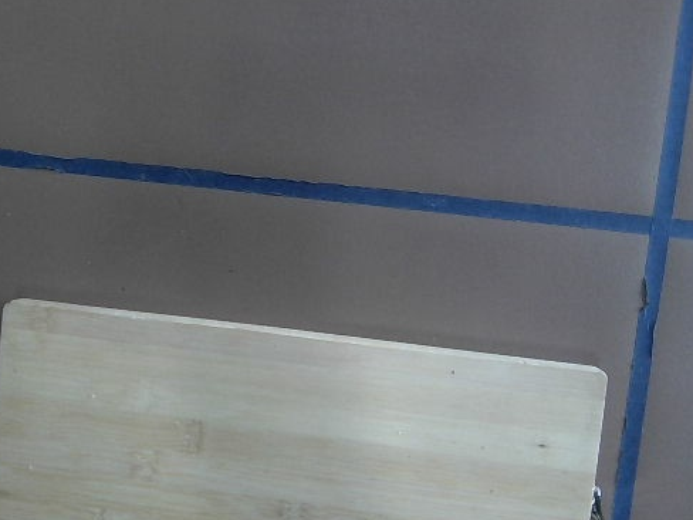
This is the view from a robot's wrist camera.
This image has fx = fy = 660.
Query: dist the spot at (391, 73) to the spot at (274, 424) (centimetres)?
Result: 20.4 cm
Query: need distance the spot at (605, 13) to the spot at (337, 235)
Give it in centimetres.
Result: 18.9 cm
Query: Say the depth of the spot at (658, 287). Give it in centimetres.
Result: 36.6 cm
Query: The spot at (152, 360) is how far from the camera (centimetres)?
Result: 36.1 cm
